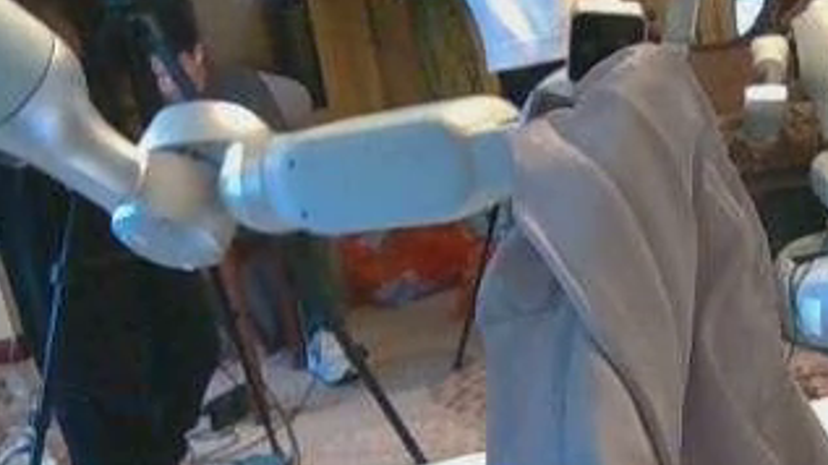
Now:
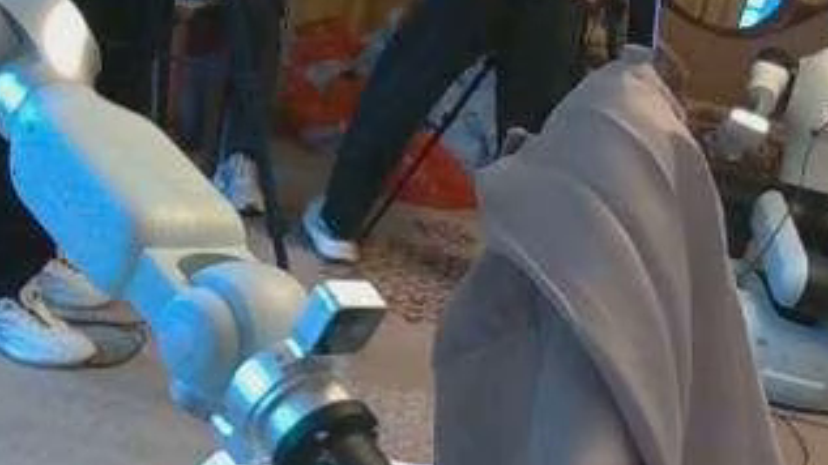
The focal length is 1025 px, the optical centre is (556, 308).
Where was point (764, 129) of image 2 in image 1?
[782, 96]
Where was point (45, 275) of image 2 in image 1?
out of view
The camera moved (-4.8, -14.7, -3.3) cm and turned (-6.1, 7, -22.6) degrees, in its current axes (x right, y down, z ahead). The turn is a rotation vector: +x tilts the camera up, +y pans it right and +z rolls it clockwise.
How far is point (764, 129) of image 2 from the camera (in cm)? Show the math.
Match in image 1: (782, 96)
Lens distortion: small
With the camera's turn undone = (782, 96) rotated by (6.1, -7, 22.6) degrees = (745, 69)
Disparity in y = 69 − 129 = -60 px
Pixels from centre = 69 − 308 = -239 px
Depth = (focal length × move down − pixels from centre × move ahead) ÷ disparity = (1025 × (-14.7) − (-239) × (-3.3)) ÷ (-60) = (-15067.5 − 788.7) ÷ (-60) = -15856.2 ÷ (-60) = 264.3 cm
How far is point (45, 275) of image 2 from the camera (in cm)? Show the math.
Match in image 1: out of view, so can't triangulate
Depth by eye ≈ 215.1 cm
